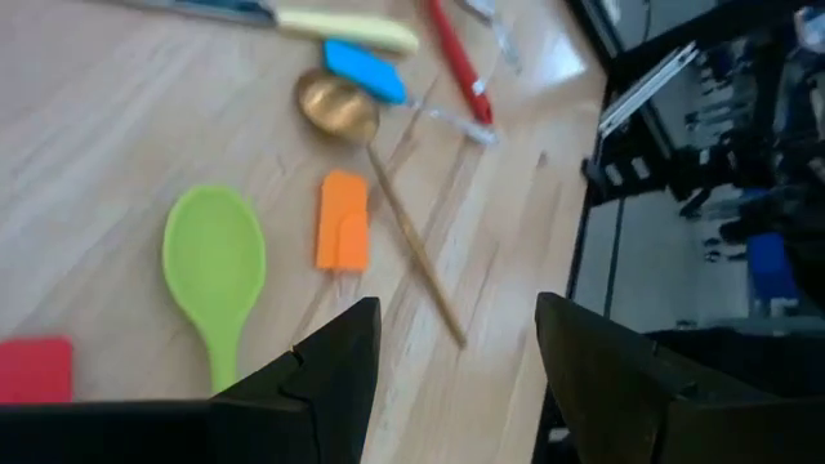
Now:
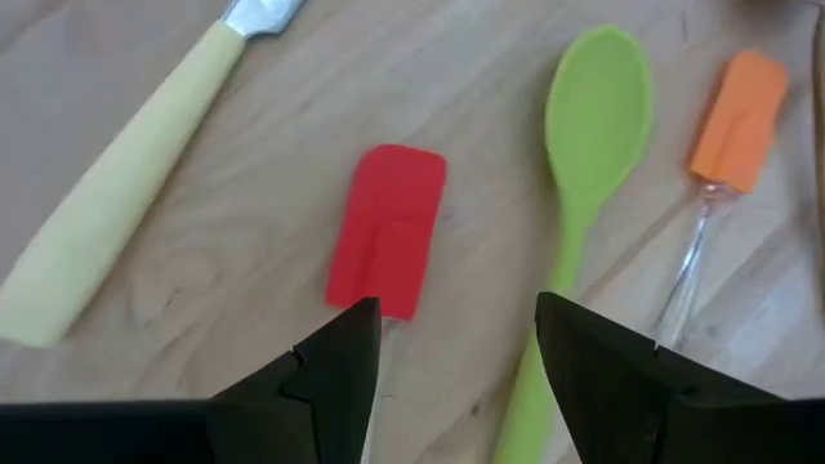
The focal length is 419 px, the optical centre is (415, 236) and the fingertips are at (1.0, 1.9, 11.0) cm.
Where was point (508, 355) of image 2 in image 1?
out of view
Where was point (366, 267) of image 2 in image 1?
out of view
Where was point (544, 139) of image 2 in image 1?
[171, 293]
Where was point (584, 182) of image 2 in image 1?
[219, 313]
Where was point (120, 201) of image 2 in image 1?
out of view
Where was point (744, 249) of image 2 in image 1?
[383, 306]
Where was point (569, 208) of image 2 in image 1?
[211, 339]
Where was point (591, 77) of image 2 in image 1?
[199, 230]
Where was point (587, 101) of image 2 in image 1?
[201, 249]
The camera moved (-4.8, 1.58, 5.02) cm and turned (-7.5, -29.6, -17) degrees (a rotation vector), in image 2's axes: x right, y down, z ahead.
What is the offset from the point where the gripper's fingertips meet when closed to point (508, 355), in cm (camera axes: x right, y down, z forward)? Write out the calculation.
Match in image 1: out of view, so can't triangulate
Depth by eye ≈ 16.2 cm
Right of the camera = (x - centre x) × depth / focal length = (508 - 415) × 16.2 / 419 = 3.6 cm
Down from the camera = (y - centre y) × depth / focal length = (355 - 236) × 16.2 / 419 = 4.6 cm
From the fingertips = (right, down, depth) - fingertips = (3.6, 4.6, 16.2) - (1.0, 1.9, 11.0) = (2.6, 2.7, 5.2) cm
Would closing now pinch that exact spot? no
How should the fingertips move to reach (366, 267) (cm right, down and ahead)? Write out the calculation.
Match in image 1: out of view, so can't triangulate
Depth by eye ≈ 14.0 cm
Right of the camera = (x - centre x) × depth / focal length = (366 - 415) × 14.0 / 419 = -1.6 cm
Down from the camera = (y - centre y) × depth / focal length = (267 - 236) × 14.0 / 419 = 1.0 cm
From the fingertips = (right, down, depth) - fingertips = (-1.6, 1.0, 14.0) - (1.0, 1.9, 11.0) = (-2.6, -0.9, 3.0) cm
Would closing now pinch that exact spot? no
